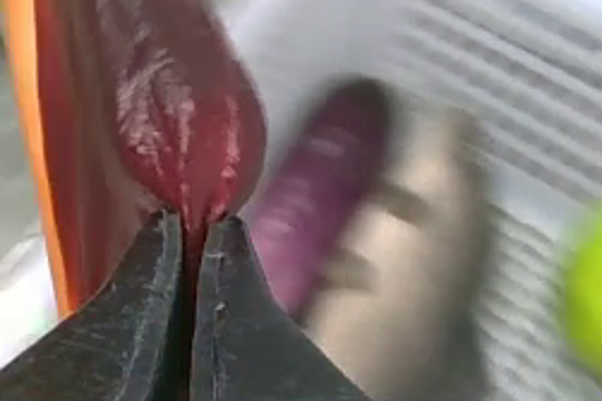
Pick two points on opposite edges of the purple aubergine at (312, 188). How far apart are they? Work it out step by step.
Real size ≈ 3.7 cm
Edges: (277, 169), (357, 214)
Apparent size = sqrt((357 - 277)^2 + (214 - 169)^2) = 92 px
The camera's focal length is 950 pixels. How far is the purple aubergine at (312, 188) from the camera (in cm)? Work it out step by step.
Depth = focal length * real size / apparent size = 950 * 3.7 / 92 = 38.2 cm
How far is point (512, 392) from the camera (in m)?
0.389
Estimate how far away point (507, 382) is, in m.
0.391
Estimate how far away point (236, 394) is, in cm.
8.0
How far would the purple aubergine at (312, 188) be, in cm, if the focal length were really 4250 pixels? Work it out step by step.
Depth = focal length * real size / apparent size = 4250 * 3.7 / 92 = 170.9 cm
